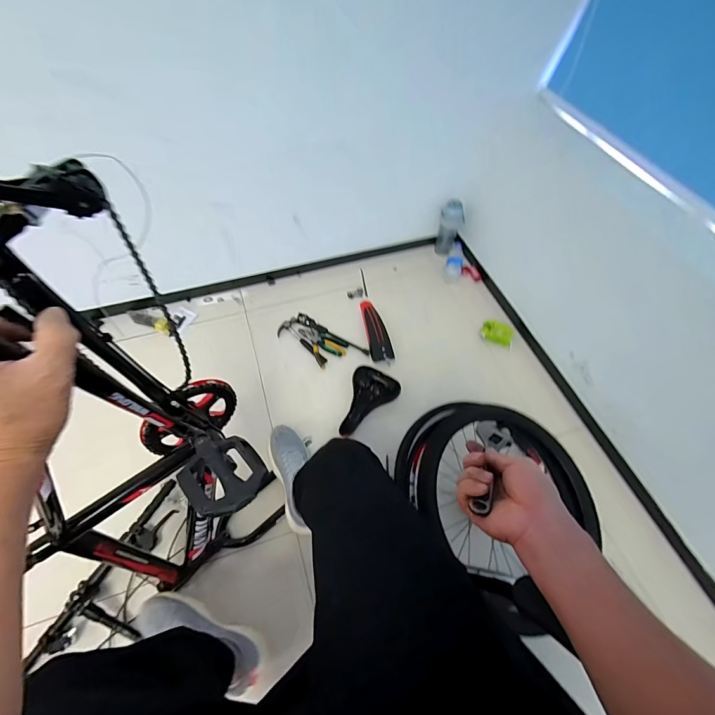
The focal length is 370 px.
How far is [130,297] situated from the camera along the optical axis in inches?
49.43

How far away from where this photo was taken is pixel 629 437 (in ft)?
3.45

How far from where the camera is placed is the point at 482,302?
1.43 meters

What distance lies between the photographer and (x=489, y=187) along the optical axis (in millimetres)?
1233

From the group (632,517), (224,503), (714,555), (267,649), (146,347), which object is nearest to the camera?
(224,503)

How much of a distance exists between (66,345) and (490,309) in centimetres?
135.1

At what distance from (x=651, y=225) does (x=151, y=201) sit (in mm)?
1319

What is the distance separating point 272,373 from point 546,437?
877mm

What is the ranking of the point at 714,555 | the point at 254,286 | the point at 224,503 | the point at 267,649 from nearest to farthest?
the point at 224,503 < the point at 267,649 < the point at 714,555 < the point at 254,286

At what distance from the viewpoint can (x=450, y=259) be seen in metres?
1.46

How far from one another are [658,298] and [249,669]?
119.8cm

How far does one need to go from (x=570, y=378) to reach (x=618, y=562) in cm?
51.8

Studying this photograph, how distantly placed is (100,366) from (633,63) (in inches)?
47.48

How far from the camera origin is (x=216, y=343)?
129.2cm

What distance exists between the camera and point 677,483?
0.96m

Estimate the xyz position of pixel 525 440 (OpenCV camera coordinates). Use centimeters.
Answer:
(49.5, 24.6, 108.9)

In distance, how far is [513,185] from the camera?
3.780 feet

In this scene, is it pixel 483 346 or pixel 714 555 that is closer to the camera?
pixel 714 555

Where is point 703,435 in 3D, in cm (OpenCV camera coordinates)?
(81.4, 18.3, 86.9)

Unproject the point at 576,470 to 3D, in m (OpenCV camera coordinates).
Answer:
(0.615, 0.318, 1.036)

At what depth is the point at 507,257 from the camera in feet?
4.25
